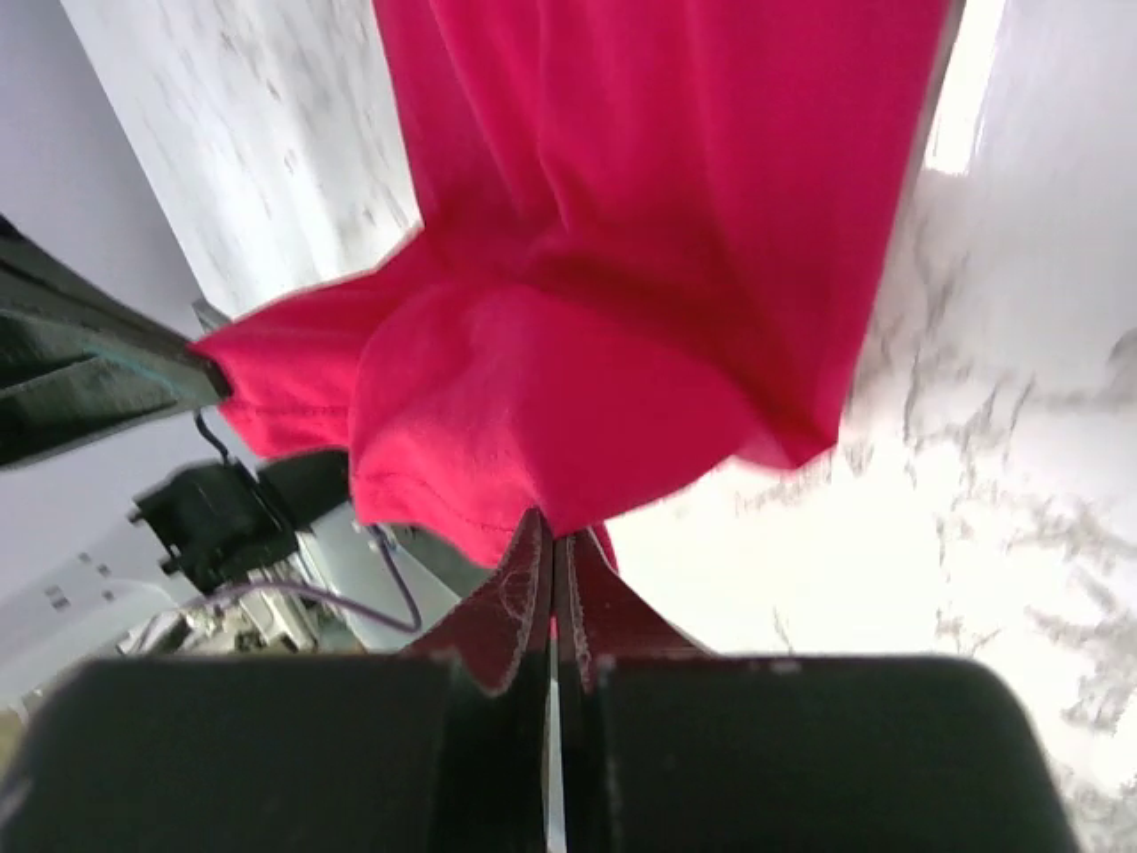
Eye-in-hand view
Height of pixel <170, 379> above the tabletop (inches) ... 4.9
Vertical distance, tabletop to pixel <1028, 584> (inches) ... 0.0
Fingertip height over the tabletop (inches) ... 3.5
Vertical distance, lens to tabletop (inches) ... 5.9
